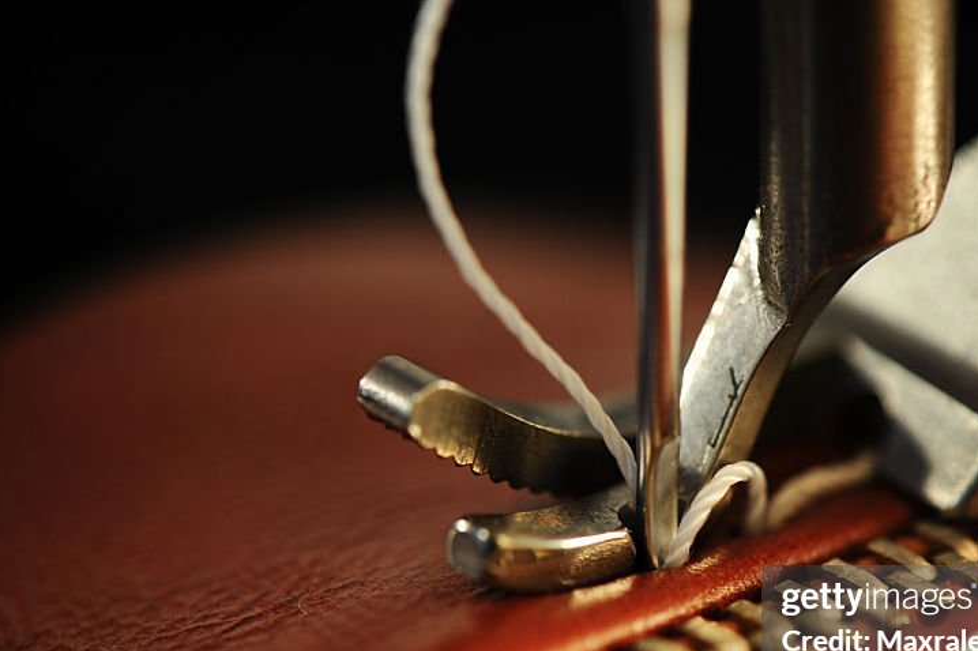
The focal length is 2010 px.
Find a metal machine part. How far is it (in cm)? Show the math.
Location: (493, 429)
Endpoints: (358, 388), (619, 471)
Apparent span = √((619 - 358)² + (471 - 388)²) = 274 px
Actual span ≈ 1.3 cm
Distance = focal length × actual span / apparent span = 2010 × 1.3 / 274 = 9.5 cm
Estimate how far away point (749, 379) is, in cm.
9.7
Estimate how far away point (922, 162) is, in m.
0.091
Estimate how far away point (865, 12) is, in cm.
8.9
